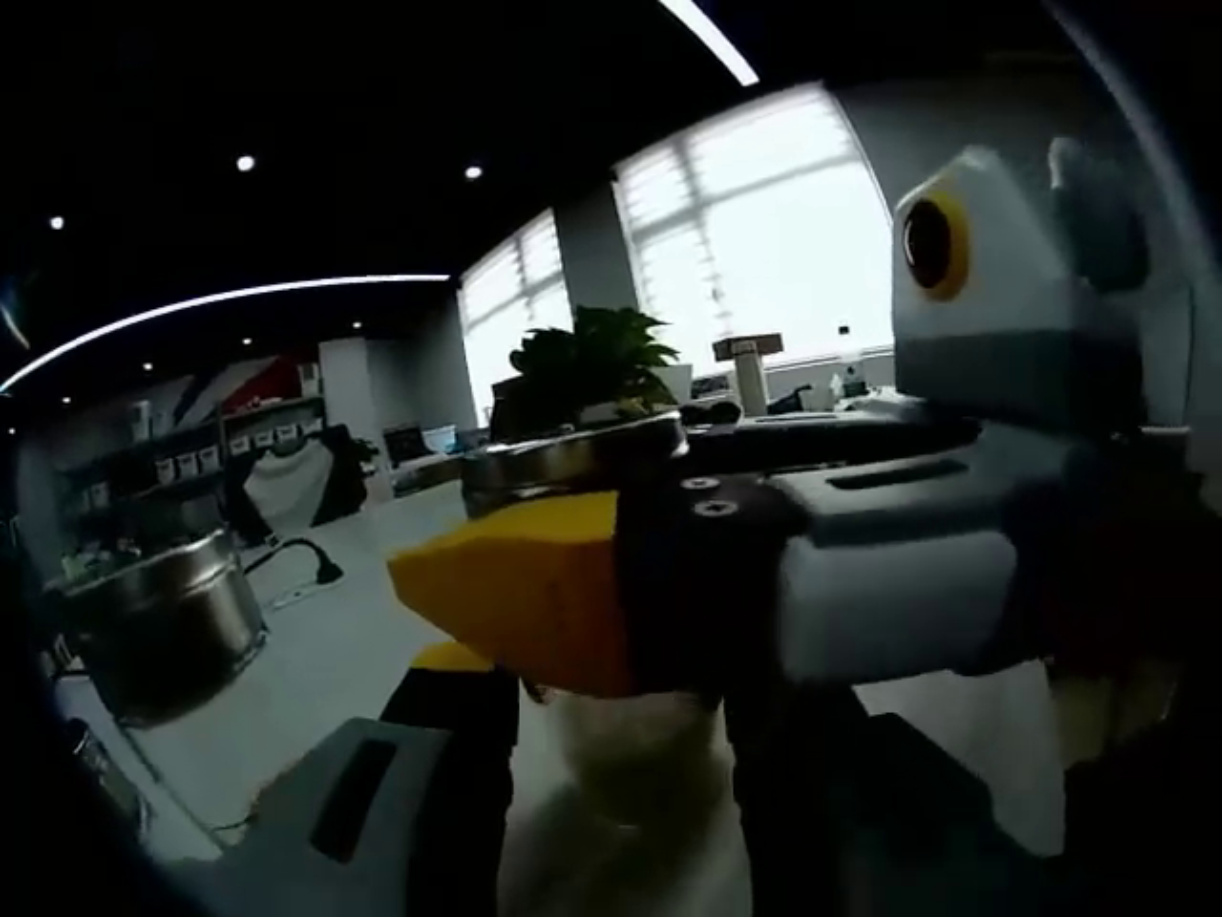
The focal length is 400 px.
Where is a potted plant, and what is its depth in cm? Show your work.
Pixel: (587, 373)
Edge pixels: (516, 376), (673, 351)
Size in pixels = sqrt((673 - 516)^2 + (376 - 351)^2) = 159 px
Physical size: about 37.6 cm
Distance = focal length * physical size / size in pixels = 400 * 37.6 / 159 = 94.6 cm
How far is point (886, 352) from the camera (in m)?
1.778
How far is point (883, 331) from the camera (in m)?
1.788
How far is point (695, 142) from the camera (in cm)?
207.6
